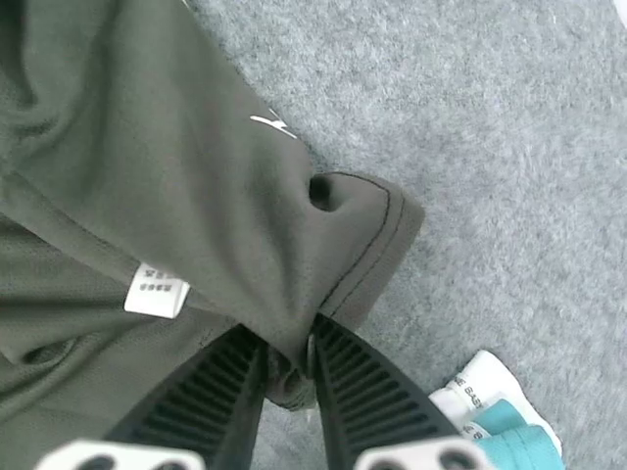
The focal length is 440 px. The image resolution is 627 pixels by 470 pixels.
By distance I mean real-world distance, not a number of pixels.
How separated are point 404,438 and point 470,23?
0.700ft

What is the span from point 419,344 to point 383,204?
3.59 inches

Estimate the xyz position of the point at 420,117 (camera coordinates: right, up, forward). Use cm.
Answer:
(4.8, 5.8, 21.6)

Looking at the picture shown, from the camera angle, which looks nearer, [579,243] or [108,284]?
[108,284]

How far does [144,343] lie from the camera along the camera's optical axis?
0.157m

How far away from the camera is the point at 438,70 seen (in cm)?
21.9

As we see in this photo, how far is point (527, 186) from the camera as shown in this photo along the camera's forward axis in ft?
0.802

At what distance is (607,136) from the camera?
0.881 ft

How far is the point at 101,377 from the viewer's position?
15.5 cm

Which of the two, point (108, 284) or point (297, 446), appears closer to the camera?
point (108, 284)

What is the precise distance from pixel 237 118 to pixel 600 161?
22.4cm

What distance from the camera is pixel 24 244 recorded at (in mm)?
143

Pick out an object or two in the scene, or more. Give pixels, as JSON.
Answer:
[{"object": "white label", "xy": [157, 292]}]

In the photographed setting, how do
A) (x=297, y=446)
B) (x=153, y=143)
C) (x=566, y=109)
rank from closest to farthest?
(x=153, y=143), (x=297, y=446), (x=566, y=109)

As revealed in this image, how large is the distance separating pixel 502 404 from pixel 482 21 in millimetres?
191

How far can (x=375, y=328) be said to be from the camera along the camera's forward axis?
0.210m

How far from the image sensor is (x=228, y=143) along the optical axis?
154 mm

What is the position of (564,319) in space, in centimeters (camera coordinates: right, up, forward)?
(14.1, -4.9, 26.0)
